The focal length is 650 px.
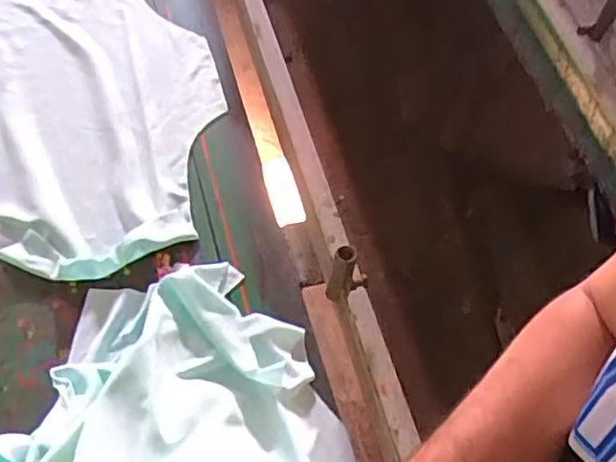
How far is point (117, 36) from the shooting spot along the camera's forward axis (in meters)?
0.836

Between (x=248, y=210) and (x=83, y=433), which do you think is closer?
(x=83, y=433)

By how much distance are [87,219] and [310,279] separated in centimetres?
23.5

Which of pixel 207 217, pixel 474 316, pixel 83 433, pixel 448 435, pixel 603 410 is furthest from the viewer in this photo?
pixel 474 316

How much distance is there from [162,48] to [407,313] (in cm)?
118.5

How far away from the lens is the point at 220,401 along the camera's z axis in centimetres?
55.1

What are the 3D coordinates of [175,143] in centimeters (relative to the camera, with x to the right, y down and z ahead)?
(-14.3, -8.9, 73.2)

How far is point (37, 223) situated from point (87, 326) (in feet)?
0.407

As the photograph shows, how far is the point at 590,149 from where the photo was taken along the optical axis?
968 millimetres

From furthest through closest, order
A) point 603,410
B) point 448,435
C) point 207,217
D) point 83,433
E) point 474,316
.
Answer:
1. point 474,316
2. point 207,217
3. point 83,433
4. point 448,435
5. point 603,410

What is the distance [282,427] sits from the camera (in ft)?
1.802

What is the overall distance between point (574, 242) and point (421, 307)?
50.5 cm

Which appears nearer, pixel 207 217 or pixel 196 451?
pixel 196 451

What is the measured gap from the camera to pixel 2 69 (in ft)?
2.654

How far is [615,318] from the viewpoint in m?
0.396

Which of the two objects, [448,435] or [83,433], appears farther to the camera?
[83,433]

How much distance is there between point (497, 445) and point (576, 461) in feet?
0.172

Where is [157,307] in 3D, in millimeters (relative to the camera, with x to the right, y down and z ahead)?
(-138, 73, 601)

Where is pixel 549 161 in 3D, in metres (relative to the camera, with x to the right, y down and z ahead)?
(0.686, -0.187, 1.878)

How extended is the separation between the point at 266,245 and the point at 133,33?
0.344m

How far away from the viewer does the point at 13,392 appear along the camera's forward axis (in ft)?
1.876

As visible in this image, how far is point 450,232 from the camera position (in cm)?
185.7

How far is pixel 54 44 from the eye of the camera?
0.831 m
